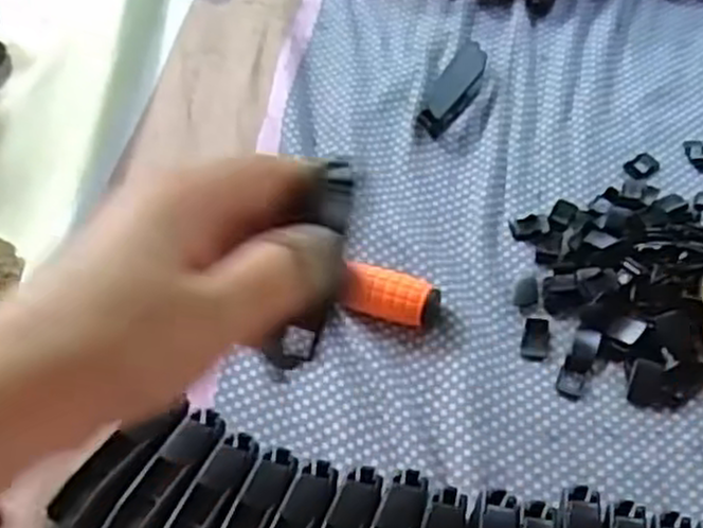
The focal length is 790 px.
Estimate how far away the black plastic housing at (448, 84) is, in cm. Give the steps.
Opposite edges: (485, 50), (420, 129)
Physical size ≈ 5.8 cm
Apparent size = √((485 − 420)² + (129 − 50)²) = 102 px
Depth = focal length × physical size ÷ apparent size = 790 × 5.8 ÷ 102 = 44.9 cm
